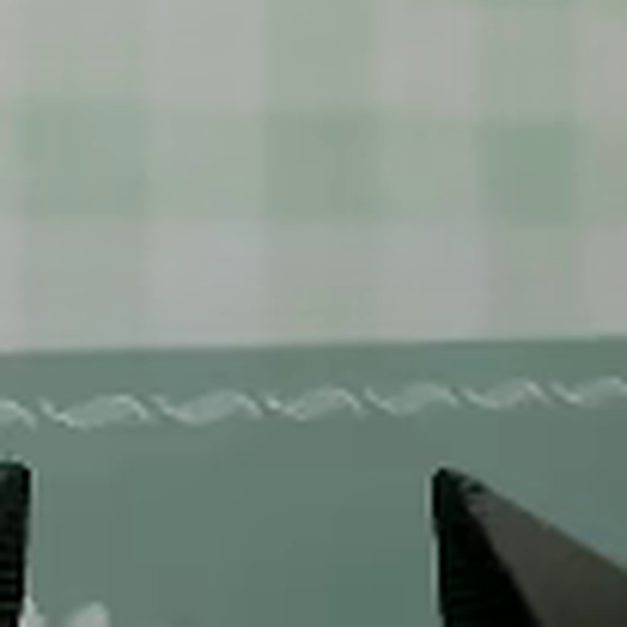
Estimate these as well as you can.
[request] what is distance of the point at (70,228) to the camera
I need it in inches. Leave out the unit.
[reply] 16.9
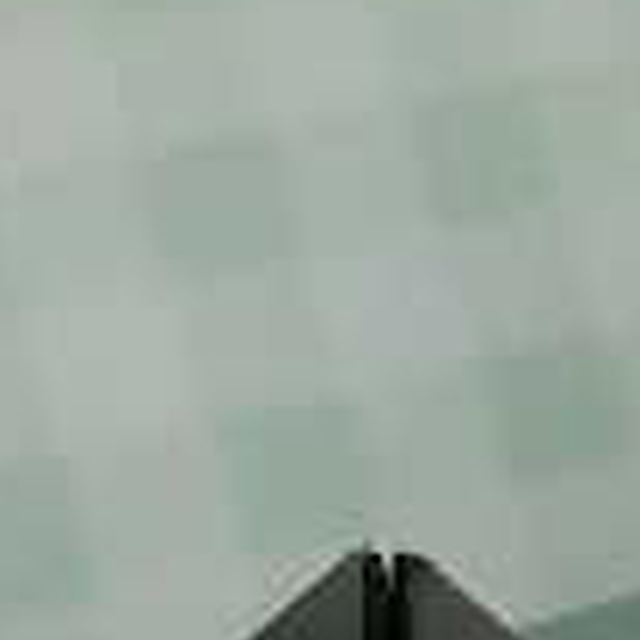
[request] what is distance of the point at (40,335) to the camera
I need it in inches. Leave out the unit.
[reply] 15.9
